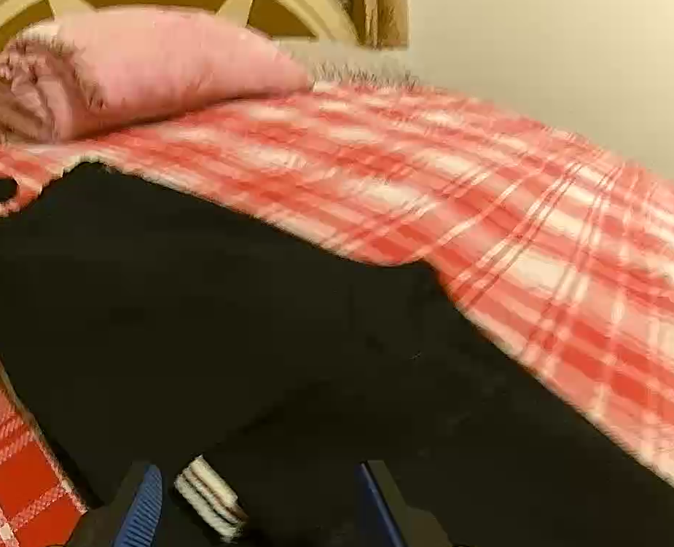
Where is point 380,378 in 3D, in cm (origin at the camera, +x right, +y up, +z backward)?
(2.1, -4.8, -20.5)

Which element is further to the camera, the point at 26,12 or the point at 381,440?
the point at 26,12

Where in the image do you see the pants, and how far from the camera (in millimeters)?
(249, 319), 231 millimeters

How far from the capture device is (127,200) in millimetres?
312

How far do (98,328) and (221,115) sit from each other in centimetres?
57.6

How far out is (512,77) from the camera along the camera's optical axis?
180.8cm

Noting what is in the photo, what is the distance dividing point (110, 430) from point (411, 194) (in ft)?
1.225

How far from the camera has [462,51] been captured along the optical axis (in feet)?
5.854

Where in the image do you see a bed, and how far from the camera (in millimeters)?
(613, 260), 420 millimeters

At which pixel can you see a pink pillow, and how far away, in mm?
[132, 65], 566 mm

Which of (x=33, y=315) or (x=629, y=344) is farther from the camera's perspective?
(x=629, y=344)

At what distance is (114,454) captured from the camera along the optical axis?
0.514ft

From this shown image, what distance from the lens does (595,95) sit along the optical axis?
1.684 meters

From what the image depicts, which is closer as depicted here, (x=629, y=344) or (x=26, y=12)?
(x=629, y=344)

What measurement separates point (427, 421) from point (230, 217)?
0.200m

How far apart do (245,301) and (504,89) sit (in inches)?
78.97

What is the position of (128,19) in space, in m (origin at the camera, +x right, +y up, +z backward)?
(-0.322, 0.455, -0.618)

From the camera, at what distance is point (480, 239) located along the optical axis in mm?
394

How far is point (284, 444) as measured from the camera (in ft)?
0.553

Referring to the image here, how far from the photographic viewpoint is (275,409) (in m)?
0.183
